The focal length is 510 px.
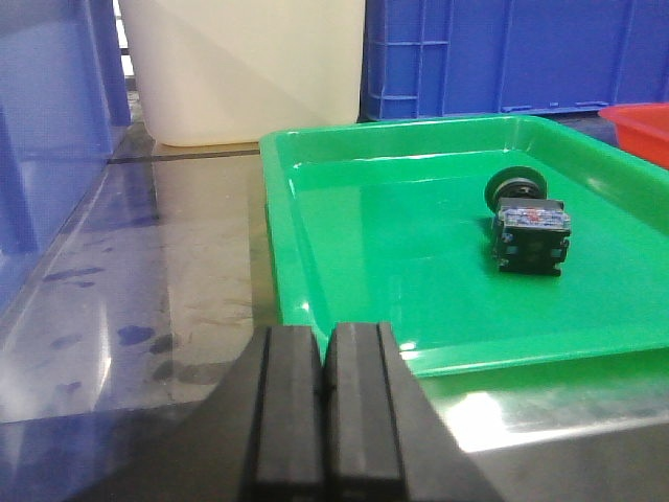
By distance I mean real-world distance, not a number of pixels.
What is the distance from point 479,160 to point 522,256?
0.20 meters

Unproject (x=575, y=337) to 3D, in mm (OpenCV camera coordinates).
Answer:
(96, 40, 195)

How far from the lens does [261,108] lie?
50.5 centimetres

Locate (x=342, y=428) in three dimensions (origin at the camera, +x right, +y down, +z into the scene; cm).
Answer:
(0.3, 3.0, 7.8)

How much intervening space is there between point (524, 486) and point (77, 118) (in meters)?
0.38

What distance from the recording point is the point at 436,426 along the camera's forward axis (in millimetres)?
78

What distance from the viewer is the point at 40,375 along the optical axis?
8.69 inches

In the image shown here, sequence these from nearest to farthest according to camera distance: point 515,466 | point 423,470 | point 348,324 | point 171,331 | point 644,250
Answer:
point 423,470 < point 348,324 < point 515,466 < point 171,331 < point 644,250

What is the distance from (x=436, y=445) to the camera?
0.07 metres

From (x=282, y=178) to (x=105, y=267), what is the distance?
0.12m

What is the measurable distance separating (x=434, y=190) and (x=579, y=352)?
0.732ft

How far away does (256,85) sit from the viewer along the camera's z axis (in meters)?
0.49

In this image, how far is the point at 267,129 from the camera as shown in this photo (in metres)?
0.52

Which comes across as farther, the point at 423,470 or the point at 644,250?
the point at 644,250

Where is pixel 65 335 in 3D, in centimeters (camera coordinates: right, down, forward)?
(-12.2, 5.0, 24.7)

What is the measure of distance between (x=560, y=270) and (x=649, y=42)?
16.82 inches

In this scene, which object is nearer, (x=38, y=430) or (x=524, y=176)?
(x=38, y=430)

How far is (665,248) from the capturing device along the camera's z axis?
12.01 inches

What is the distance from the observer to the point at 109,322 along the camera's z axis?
0.839ft

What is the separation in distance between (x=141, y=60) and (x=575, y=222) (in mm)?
388

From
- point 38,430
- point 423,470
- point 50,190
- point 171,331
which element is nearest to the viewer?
point 423,470

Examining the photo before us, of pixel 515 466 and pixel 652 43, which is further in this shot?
pixel 652 43

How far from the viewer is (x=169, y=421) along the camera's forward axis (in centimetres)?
19.8
